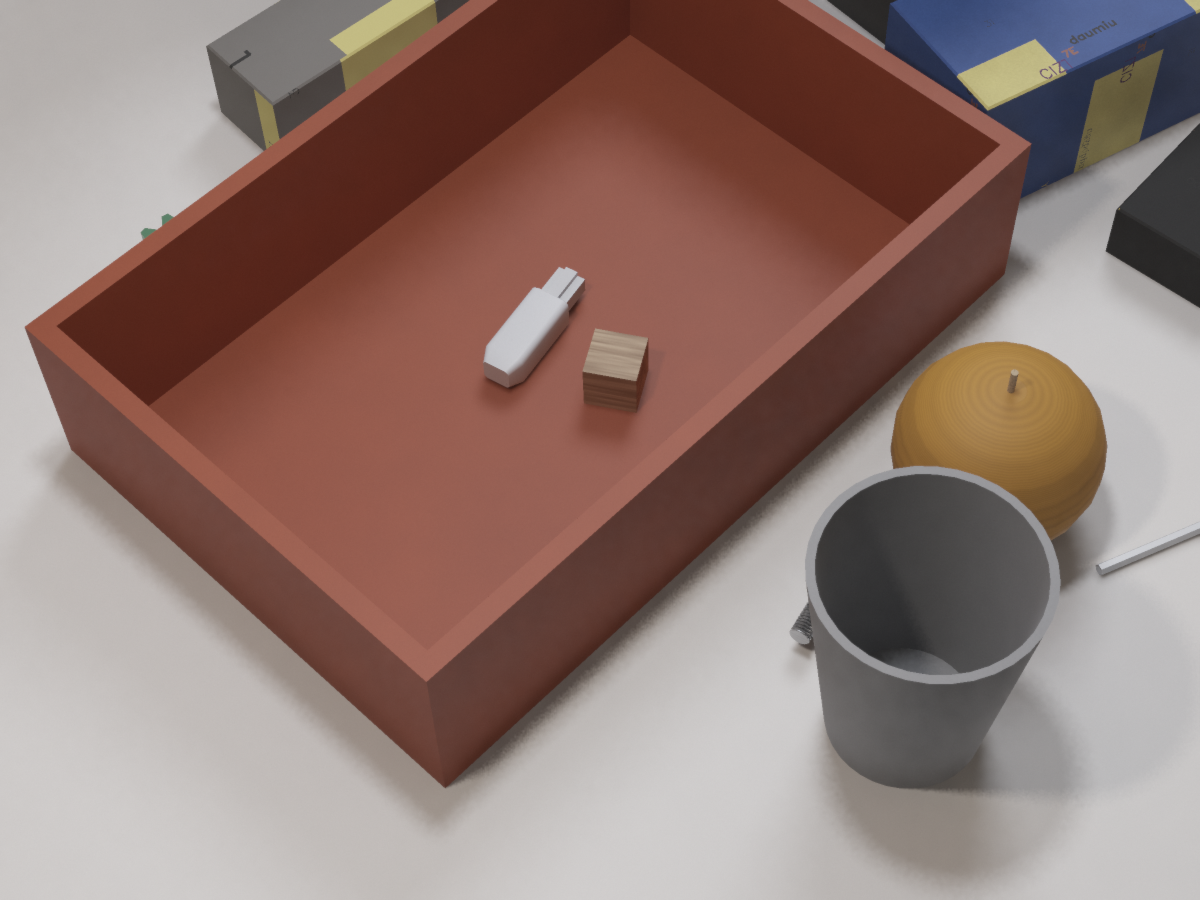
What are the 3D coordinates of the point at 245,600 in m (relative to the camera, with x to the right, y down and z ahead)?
(-0.124, 0.053, 0.787)

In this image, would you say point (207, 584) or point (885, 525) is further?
point (207, 584)

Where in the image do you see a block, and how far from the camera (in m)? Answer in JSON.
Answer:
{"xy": [615, 370], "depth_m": 0.820}

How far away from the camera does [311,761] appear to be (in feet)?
2.490

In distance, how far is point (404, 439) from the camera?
2.719ft

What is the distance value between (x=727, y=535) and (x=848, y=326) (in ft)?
0.288

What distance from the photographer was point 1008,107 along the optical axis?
836 mm

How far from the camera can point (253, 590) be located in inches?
30.34

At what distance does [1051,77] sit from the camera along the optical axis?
837 mm

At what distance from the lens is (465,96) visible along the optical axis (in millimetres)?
876

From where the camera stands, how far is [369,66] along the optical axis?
90.1 centimetres

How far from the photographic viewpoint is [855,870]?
0.733 meters

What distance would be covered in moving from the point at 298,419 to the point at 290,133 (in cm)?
10.5

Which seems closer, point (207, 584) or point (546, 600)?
point (546, 600)

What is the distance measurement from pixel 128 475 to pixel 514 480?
0.451 feet

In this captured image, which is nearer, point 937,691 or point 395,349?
point 937,691

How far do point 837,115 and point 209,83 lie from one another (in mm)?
263

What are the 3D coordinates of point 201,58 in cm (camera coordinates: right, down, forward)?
(-16.7, -16.4, 94.3)
